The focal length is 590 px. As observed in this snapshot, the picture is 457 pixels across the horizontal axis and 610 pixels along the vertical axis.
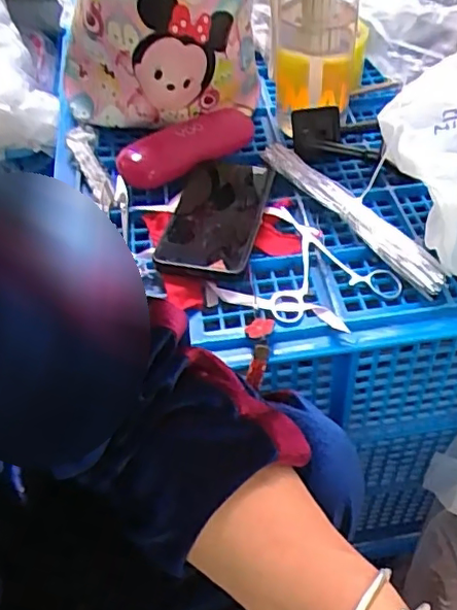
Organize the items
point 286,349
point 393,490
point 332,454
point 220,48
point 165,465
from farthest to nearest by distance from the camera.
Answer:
point 393,490 > point 220,48 > point 286,349 > point 332,454 > point 165,465

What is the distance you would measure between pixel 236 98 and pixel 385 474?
444 mm

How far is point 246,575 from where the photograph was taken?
292mm

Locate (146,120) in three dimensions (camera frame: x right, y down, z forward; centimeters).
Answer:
(-8.1, -18.7, 63.4)

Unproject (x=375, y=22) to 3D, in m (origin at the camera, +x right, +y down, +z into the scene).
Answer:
(0.164, -0.309, 0.669)

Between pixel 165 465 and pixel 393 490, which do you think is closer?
pixel 165 465

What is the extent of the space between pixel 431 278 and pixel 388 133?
0.451ft

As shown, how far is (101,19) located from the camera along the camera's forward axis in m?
0.576

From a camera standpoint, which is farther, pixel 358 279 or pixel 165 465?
pixel 358 279

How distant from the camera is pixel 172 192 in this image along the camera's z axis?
1.948 ft

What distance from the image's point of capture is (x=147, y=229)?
1.854ft

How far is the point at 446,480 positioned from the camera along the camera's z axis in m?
0.518

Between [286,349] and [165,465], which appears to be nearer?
[165,465]

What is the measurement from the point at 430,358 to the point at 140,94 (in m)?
0.383

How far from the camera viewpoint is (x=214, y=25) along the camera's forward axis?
58.9 cm

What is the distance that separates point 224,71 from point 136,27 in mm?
99

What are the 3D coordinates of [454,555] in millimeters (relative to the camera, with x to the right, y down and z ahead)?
(210, 233, 516)

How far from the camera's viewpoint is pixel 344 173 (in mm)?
643

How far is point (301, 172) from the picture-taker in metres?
0.586

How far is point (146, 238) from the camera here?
1.840ft

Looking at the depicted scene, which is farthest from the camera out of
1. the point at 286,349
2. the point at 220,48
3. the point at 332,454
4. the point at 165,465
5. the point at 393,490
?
the point at 393,490

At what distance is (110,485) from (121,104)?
42.0 cm

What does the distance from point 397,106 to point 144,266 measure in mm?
268
